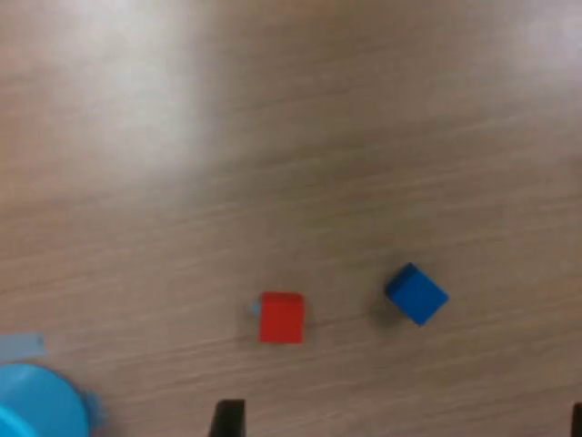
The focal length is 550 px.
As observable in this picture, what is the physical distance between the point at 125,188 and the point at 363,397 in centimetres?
20.5

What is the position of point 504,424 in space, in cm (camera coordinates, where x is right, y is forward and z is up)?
(14.0, 36.8, -13.4)

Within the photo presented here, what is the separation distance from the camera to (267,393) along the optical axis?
0.365 meters

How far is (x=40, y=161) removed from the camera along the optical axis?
0.353 m

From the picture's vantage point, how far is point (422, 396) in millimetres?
366

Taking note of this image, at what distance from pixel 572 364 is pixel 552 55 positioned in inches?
7.79

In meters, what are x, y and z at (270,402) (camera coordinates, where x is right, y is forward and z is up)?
(-0.013, 0.366, -0.120)

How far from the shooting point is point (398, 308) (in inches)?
14.24

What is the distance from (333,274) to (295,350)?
56 mm

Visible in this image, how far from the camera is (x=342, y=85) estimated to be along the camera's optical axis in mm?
351

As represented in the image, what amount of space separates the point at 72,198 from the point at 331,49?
0.619ft

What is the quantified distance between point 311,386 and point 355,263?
86 mm

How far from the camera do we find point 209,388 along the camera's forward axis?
365mm

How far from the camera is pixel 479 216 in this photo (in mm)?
358

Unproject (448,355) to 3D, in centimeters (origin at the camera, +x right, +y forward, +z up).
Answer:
(10.3, 36.4, -8.8)

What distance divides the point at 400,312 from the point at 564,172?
136mm

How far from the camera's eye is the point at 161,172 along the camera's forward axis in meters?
0.354

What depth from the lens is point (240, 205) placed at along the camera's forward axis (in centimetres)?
35.6
